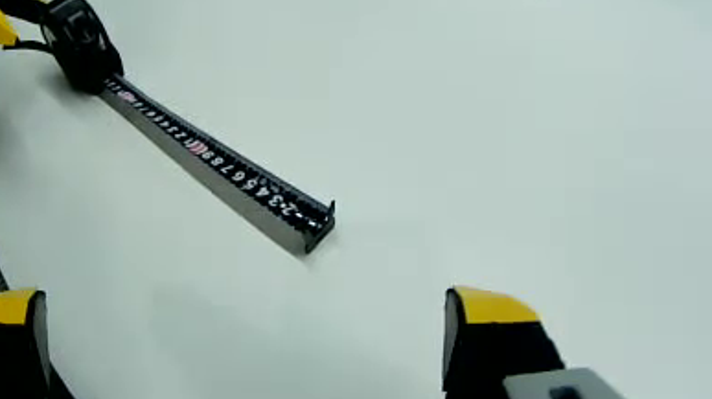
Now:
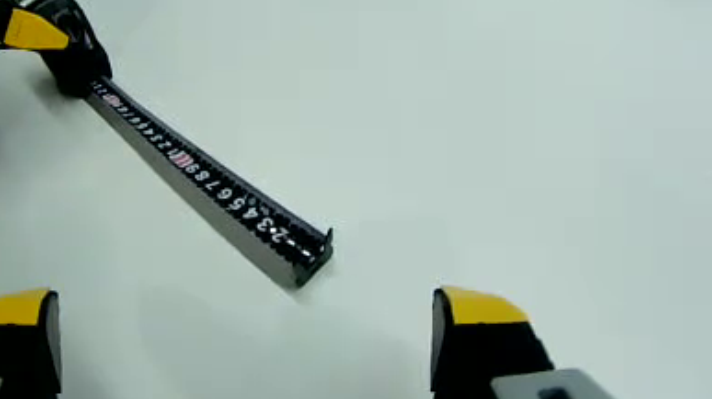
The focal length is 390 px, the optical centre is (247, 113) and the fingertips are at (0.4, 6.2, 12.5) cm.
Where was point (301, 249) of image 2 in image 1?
[308, 220]
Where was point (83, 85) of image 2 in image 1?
[97, 83]
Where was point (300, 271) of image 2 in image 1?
[309, 237]
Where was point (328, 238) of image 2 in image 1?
[331, 209]
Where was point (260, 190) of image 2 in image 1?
[270, 172]
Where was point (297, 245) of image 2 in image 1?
[304, 217]
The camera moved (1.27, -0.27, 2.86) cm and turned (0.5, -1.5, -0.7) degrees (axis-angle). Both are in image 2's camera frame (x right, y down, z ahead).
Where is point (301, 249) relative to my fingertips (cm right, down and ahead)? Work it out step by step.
In image 1: (308, 220)
Lens distortion: too large to triangulate
Depth by eye ≈ 16.8 cm
Right of the camera ≈ 2.4 cm
Down from the camera ≈ 6.2 cm
From the fingertips = (right, down, depth) - fingertips = (2.4, 6.2, 16.8) - (0.4, 6.2, 12.5) = (2.0, 0.0, 4.3) cm
Would closing now pinch that exact spot? no
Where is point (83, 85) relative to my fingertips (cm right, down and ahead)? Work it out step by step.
In image 1: (97, 83)
Lens distortion: too large to triangulate
Depth by eye ≈ 31.0 cm
Right of the camera ≈ -13.9 cm
Down from the camera ≈ -2.4 cm
From the fingertips = (right, down, depth) - fingertips = (-13.9, -2.4, 31.0) - (0.4, 6.2, 12.5) = (-14.3, -8.6, 18.5) cm
Would closing now pinch that exact spot? no
